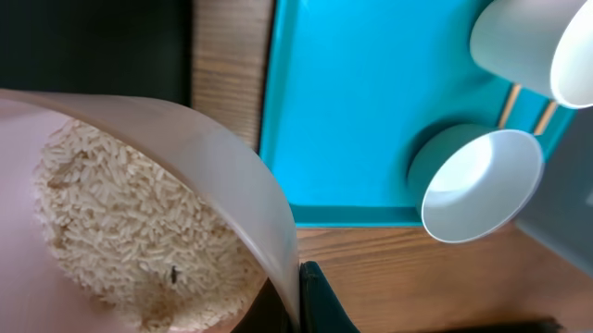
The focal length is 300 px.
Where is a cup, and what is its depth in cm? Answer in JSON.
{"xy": [476, 167], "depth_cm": 31.1}
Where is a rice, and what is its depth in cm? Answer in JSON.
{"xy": [145, 246], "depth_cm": 11.9}
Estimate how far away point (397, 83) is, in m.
0.251
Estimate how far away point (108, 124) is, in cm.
6.3
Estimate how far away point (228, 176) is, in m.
0.077
